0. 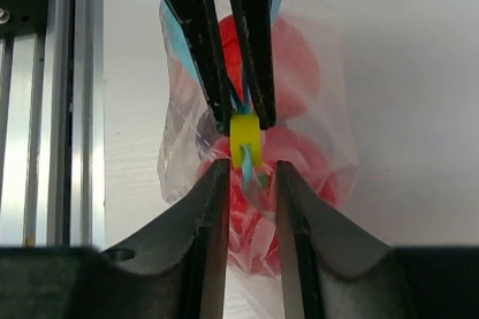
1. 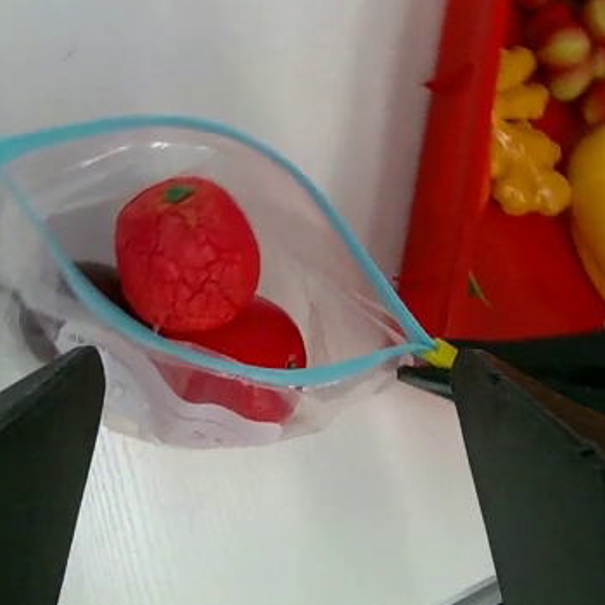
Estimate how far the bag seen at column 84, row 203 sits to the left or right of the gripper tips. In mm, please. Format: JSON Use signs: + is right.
{"right_mm": -110}
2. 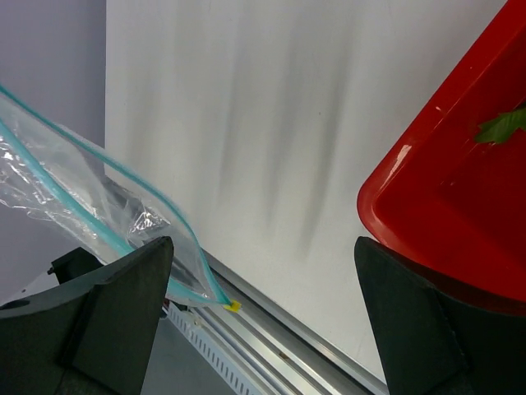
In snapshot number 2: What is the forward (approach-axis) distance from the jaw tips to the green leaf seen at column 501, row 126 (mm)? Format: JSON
{"estimate_mm": 73}
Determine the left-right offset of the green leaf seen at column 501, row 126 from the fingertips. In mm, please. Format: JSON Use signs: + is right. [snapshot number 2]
{"right_mm": 141}
